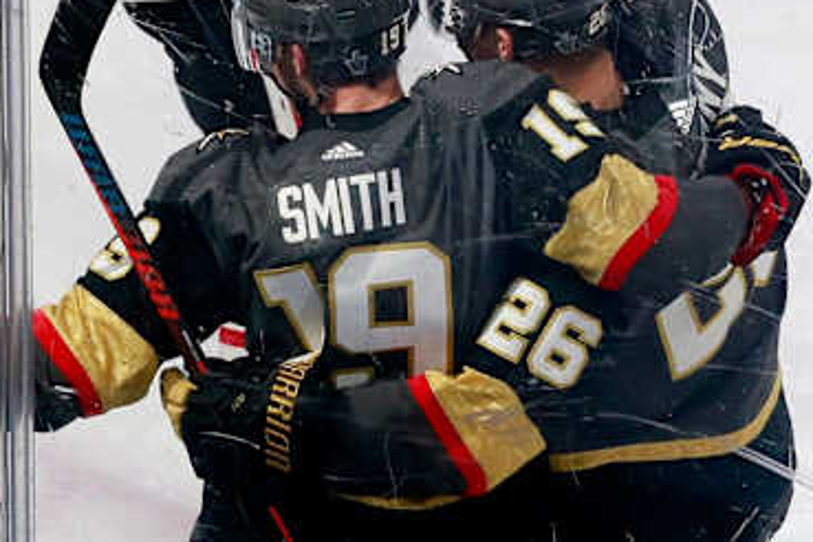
The image puts the point at (x=472, y=404) at a depth of 3.33 meters.
The camera sees the black hockey jersey seen at (x=386, y=243) at a depth of 3.31 meters.
The image puts the point at (x=183, y=36) at a depth of 3.36 meters.
The camera sees the hockey stick seen at (x=69, y=82) at a depth of 3.46 meters.
Relative to the camera, the point at (x=598, y=291) sits at a depth of 3.26 meters.
